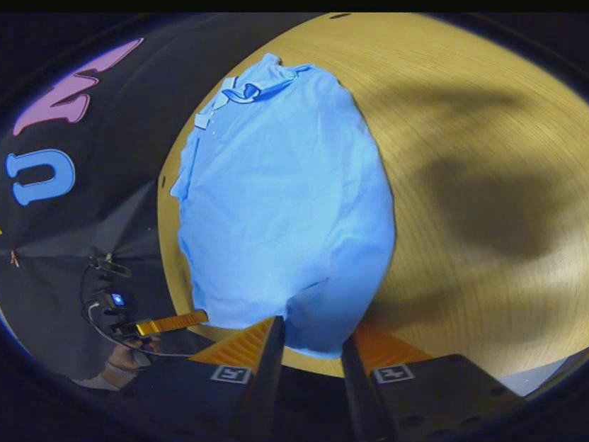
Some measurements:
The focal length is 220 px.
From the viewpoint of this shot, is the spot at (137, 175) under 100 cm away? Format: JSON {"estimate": true}
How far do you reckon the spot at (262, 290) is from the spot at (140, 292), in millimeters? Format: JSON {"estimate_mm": 1078}
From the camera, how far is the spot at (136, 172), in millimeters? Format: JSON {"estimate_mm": 629}
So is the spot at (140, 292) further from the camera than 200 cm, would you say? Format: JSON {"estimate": false}
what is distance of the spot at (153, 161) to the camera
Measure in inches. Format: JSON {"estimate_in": 26.1}
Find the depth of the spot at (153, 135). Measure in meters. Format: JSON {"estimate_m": 0.533}
